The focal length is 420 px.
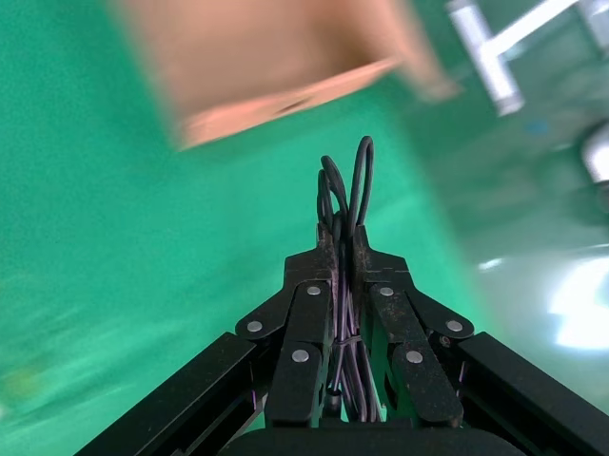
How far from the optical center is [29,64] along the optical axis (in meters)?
0.282

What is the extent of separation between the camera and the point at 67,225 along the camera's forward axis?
0.273 metres

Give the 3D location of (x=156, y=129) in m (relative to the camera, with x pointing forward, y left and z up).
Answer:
(0.311, 0.110, 0.073)

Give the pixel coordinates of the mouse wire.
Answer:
(355, 189)

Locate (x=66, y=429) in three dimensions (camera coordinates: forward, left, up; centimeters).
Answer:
(24.6, 14.1, -12.0)

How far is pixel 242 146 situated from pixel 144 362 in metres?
0.176

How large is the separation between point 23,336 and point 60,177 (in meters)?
0.103

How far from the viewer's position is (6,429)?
9.23 inches

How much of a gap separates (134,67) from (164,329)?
0.194 metres

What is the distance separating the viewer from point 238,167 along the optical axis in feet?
1.096

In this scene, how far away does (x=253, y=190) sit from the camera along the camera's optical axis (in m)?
0.336

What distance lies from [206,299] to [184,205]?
71mm

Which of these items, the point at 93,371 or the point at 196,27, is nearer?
the point at 93,371

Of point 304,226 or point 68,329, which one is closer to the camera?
point 68,329

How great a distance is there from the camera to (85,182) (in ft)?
0.927

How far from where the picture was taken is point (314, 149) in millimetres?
368

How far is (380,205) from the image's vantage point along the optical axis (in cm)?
37.7
